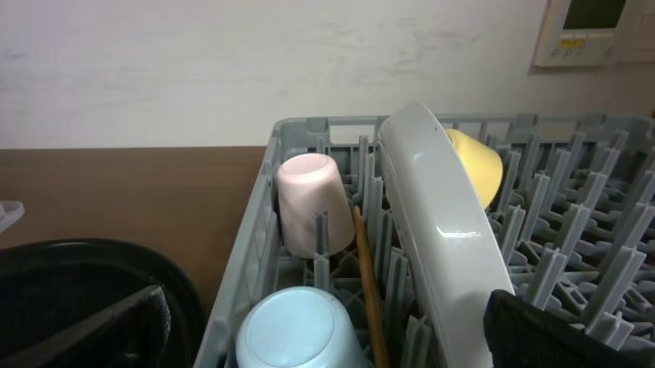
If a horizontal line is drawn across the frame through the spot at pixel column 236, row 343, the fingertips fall above it.
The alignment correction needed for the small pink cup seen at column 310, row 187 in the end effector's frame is 1.4 centimeters to the left and 5.6 centimeters down.
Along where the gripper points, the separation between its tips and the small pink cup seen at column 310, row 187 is 19.7 centimeters.
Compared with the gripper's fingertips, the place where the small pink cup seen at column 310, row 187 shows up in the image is higher.
